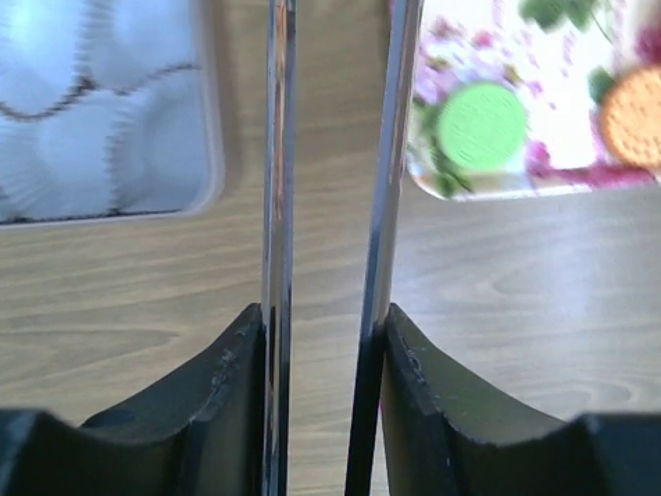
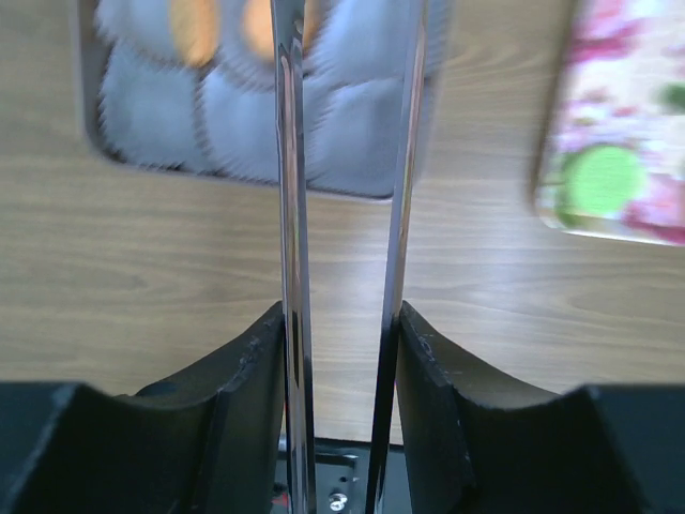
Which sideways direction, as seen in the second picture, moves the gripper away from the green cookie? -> Left.
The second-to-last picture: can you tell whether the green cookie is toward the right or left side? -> Right.
